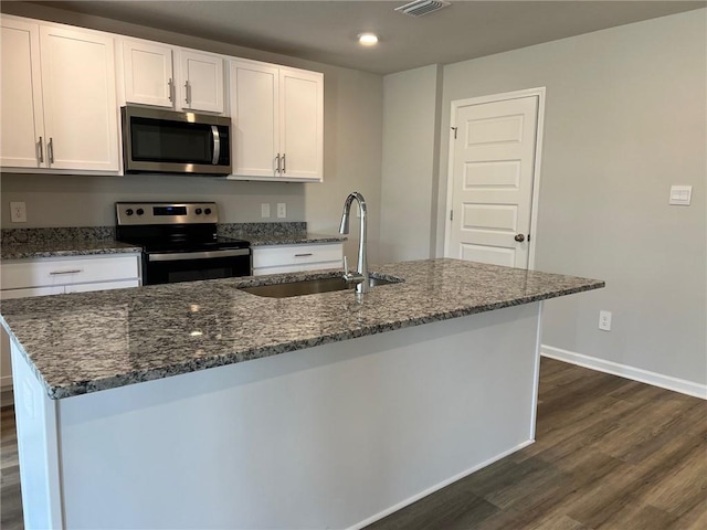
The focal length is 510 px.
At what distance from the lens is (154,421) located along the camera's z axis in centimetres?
134

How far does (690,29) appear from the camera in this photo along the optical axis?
10.1 ft

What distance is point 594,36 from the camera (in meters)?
3.52

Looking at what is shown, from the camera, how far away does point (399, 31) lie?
3521mm

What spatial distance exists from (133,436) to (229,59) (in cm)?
296

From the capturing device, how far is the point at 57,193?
3.31m

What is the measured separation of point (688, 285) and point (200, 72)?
3.47 metres

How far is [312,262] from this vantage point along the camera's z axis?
396 cm

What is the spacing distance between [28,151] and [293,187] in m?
2.05

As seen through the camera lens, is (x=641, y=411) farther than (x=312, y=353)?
Yes

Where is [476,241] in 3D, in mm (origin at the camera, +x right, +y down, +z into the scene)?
(1074, -207, 4426)

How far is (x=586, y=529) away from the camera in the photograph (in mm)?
1913

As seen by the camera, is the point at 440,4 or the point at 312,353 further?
the point at 440,4

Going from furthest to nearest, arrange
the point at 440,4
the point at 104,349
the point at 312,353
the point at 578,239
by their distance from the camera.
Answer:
the point at 578,239 > the point at 440,4 > the point at 312,353 > the point at 104,349

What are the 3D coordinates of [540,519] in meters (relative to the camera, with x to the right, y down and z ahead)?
(0.72, 0.99, 1.96)

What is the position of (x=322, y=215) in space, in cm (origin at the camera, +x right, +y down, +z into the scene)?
(-29, -45, 468)

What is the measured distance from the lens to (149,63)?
3.23 m

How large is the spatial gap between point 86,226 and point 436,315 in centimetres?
277

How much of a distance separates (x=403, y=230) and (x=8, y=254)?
3.22 m

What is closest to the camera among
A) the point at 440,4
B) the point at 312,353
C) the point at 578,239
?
the point at 312,353

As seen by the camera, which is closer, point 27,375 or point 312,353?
point 27,375

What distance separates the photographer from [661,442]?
103 inches

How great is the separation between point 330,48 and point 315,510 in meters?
3.37
